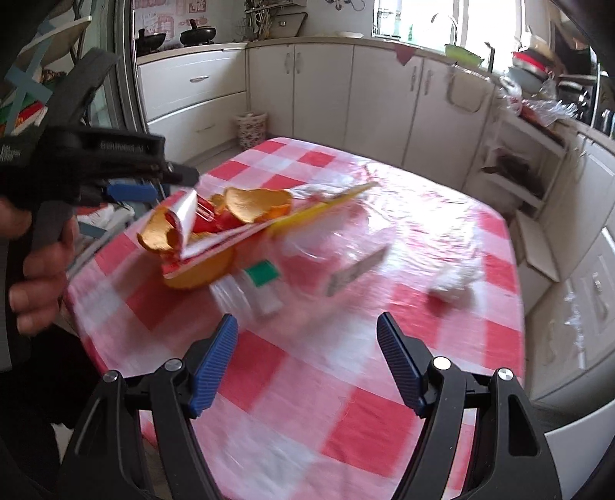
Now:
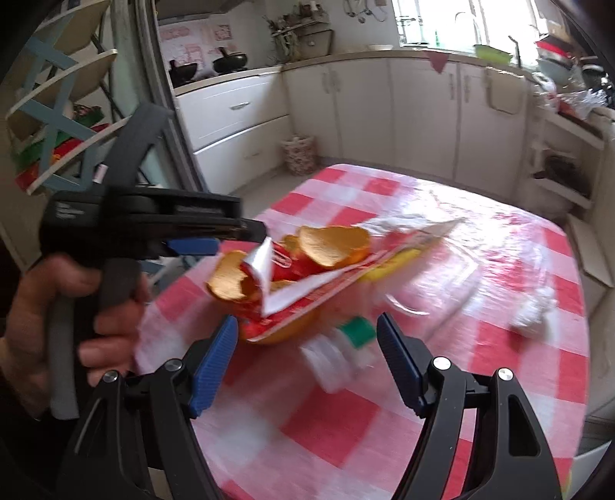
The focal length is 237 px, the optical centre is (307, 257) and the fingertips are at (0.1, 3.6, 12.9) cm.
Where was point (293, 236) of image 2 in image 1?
[220, 195]
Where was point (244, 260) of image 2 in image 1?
[169, 209]
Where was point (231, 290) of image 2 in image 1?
[160, 243]
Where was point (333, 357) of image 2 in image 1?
[236, 295]
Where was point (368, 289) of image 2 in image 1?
[275, 237]
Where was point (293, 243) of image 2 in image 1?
[220, 201]
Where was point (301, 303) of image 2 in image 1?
[214, 247]
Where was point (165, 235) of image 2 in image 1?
[91, 175]
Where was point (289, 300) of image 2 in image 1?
[205, 246]
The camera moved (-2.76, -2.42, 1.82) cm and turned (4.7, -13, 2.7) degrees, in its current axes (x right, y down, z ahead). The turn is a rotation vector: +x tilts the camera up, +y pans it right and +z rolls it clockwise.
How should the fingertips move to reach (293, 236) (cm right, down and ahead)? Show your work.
In image 1: (220, 195)
Lens distortion: too large to triangulate
Estimated depth: about 26.3 cm
Right of the camera = (x - centre x) * depth / focal length = (293 - 307) * 26.3 / 237 = -1.6 cm
Down from the camera = (y - centre y) * depth / focal length = (236 - 257) * 26.3 / 237 = -2.3 cm
From the fingertips = (right, down, depth) - fingertips = (-1.6, -2.3, 26.3) - (0.1, 3.6, 12.9) = (-1.7, -5.9, 13.4) cm
Would the fingertips close on that exact spot? no
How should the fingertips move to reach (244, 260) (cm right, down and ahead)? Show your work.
In image 1: (169, 209)
Lens distortion: too large to triangulate
Estimated depth: about 18.9 cm
Right of the camera: about -5.2 cm
Down from the camera: about 0.2 cm
From the fingertips = (right, down, depth) - fingertips = (-5.2, 0.2, 18.9) - (0.1, 3.6, 12.9) = (-5.3, -3.4, 6.0) cm
Would the fingertips close on that exact spot? no
